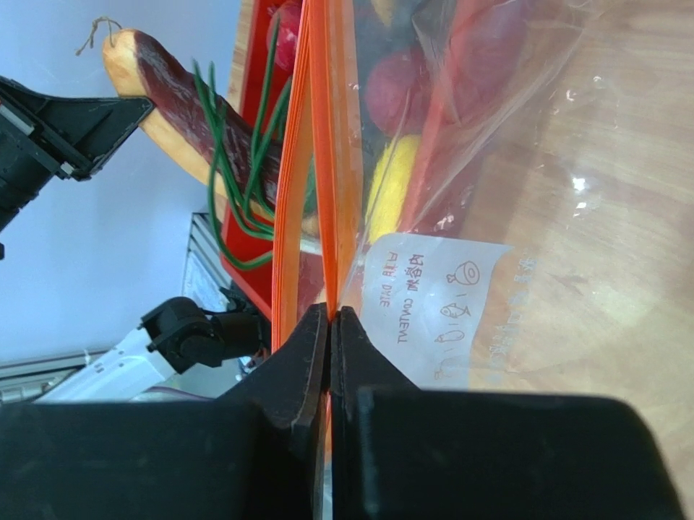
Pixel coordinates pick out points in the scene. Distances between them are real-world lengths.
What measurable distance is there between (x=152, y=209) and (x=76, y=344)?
0.31 meters

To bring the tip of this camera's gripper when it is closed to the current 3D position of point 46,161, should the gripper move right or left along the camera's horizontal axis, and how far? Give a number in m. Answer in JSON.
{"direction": "left", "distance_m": 0.242}

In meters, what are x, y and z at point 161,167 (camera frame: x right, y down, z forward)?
(-0.312, -0.155, 0.770)

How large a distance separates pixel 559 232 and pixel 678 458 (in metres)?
0.15

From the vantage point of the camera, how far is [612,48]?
0.28m

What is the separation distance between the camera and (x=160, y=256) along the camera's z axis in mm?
864

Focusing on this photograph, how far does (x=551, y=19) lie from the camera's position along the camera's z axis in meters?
0.31

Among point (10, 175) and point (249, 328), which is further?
point (249, 328)

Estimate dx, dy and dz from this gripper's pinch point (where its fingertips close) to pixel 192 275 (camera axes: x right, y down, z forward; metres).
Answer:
(-0.287, 0.013, 0.724)

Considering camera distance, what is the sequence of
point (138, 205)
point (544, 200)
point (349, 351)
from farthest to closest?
point (138, 205) → point (544, 200) → point (349, 351)

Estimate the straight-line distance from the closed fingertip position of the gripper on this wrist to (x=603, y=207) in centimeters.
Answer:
22.5

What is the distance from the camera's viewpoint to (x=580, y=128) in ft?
0.99

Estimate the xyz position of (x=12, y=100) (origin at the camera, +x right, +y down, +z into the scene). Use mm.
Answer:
(-271, -129, 363)

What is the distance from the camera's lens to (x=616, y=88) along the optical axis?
0.930 ft

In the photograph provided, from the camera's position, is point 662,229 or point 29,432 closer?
point 29,432

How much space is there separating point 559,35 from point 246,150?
25.7cm

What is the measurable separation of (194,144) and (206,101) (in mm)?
39

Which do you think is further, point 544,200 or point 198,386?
point 198,386

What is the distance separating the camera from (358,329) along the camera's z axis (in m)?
0.12

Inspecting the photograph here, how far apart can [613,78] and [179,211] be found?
72.0 centimetres

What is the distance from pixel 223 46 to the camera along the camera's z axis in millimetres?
717

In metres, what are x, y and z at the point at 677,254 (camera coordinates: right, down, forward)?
(0.184, -0.003, 0.264)

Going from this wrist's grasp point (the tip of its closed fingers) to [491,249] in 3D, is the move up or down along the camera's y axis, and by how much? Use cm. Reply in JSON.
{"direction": "up", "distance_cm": 2.5}

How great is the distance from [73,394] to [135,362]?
0.254ft

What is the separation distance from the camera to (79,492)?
30 millimetres

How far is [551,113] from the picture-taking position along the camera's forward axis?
0.32 metres

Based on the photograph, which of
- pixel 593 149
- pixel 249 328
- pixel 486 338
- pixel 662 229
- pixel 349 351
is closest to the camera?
pixel 349 351
